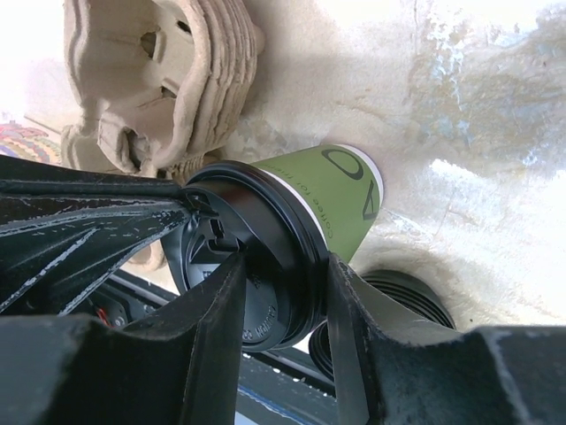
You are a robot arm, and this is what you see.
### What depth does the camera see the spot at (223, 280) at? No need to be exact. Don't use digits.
eleven centimetres

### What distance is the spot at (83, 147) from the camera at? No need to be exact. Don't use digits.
twenty-five centimetres

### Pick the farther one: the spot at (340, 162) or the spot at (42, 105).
the spot at (42, 105)

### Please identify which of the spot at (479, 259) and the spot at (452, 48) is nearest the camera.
the spot at (452, 48)

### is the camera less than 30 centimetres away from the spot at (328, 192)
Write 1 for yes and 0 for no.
1

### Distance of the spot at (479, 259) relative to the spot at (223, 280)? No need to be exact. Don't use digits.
eighteen centimetres

